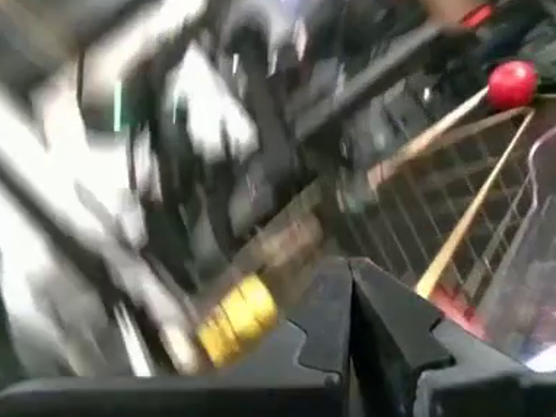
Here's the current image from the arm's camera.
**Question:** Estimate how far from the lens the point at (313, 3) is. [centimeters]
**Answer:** About 140.8 cm from the camera.

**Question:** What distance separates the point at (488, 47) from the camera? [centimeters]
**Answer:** Depth: 306.3 cm.

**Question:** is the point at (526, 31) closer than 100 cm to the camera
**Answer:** no

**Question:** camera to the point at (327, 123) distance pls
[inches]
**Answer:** Maybe 43.8 in.

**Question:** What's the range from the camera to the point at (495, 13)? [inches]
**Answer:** I'd estimate 92.5 in.

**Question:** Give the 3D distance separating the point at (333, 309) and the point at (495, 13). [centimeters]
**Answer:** Just about 273.2 cm.

